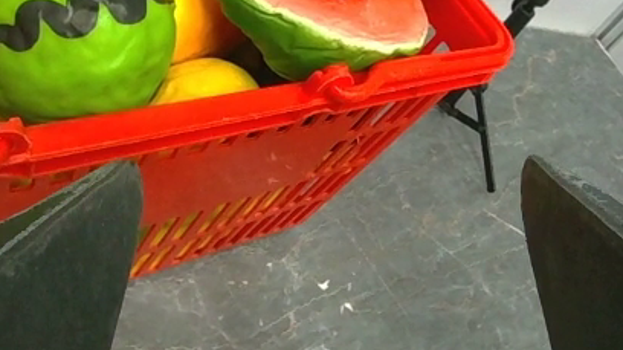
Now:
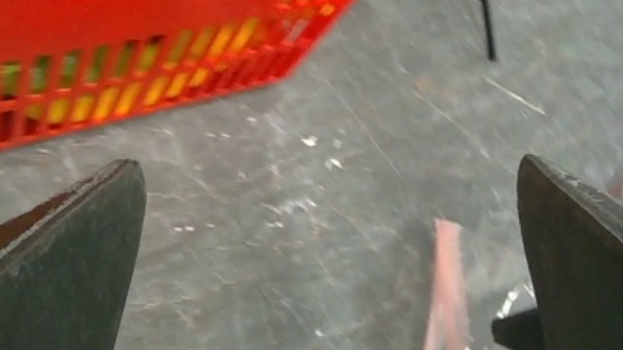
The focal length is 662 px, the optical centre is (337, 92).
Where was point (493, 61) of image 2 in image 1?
[492, 193]
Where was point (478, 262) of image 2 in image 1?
out of view
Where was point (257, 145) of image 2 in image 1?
[275, 292]
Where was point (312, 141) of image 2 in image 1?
[326, 284]
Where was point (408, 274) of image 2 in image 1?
out of view
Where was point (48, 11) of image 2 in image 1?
hidden
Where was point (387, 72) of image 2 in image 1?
[394, 208]
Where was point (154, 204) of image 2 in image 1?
out of view
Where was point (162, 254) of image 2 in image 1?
out of view
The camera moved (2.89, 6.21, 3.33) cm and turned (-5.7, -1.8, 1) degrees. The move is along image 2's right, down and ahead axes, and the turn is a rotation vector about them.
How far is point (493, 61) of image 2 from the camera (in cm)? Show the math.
In image 1: (492, 193)
Lens distortion: small
Without the rotation = (492, 193) rotated by (5.7, 1.8, -1) degrees = (514, 124)
Shift in y = 124 - 61 = 63 px
Pixels from centre = 124 - 92 = 32 px
Depth = (focal length * move down - pixels from centre * move ahead) / shift = (662 * 6.21 - 32 * 3.33) / 63 = (4111.02 - 106.56) / 63 = 4004.46 / 63 = 63.6 cm
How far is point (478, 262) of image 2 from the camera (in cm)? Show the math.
In image 1: out of view, so can't triangulate
Estimated depth ~ 49.2 cm
